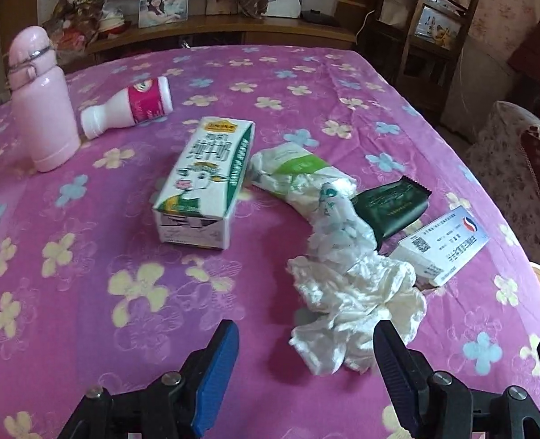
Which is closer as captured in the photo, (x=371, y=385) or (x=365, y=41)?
(x=371, y=385)

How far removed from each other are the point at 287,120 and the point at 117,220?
0.215 metres

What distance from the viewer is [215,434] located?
10.9 cm

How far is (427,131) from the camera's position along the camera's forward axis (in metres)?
0.355

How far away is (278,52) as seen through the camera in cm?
52.3

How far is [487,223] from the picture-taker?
23.6 centimetres

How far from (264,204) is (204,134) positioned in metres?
0.075

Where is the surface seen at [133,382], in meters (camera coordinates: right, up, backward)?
(-0.082, -0.089, -0.123)

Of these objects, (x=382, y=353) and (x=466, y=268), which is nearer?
(x=382, y=353)

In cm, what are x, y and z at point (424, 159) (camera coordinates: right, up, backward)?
(18.7, 8.0, -29.5)

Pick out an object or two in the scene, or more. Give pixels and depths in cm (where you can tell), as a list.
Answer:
- dark green packet [390, 210]: 20.2 cm
- pink flask [43, 101]
- white-green wrapper [291, 170]: 21.3 cm
- crumpled tissue [354, 306]: 13.7 cm
- counter [81, 288]: 15.7 cm
- medicine box [443, 248]: 17.8 cm

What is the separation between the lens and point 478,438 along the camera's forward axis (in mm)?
97

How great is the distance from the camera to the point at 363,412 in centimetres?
12.0

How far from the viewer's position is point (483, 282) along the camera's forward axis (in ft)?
0.601

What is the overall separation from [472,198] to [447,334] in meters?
0.192

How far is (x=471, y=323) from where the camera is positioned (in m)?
0.157

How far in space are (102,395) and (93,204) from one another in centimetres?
19.1

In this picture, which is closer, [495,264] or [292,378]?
[292,378]
